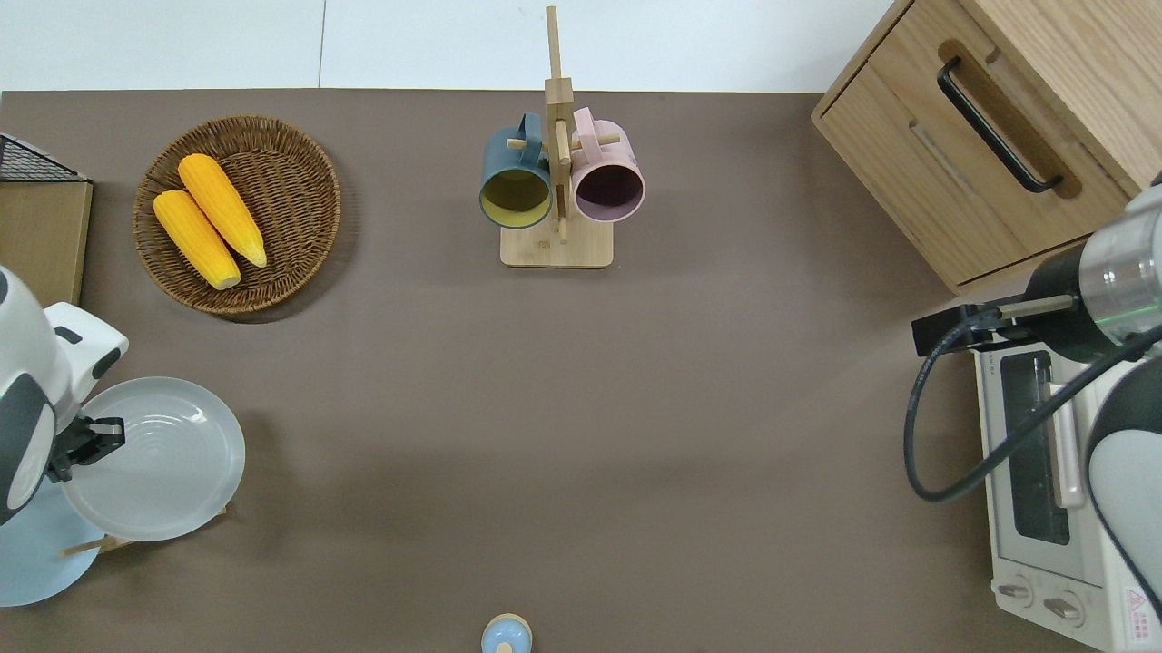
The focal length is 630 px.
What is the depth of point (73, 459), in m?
0.612
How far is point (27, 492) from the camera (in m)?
0.415
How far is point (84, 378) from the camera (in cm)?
50.9
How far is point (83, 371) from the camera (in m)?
0.506
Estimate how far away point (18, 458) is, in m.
0.388
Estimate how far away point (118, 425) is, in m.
0.608
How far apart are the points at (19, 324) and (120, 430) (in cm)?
25.1
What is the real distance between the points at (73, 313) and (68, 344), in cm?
3.5
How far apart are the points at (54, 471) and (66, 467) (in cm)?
2.0
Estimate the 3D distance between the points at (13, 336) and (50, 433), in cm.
7.5
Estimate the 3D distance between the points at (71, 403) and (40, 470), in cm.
9.3
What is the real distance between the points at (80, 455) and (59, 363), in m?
0.195
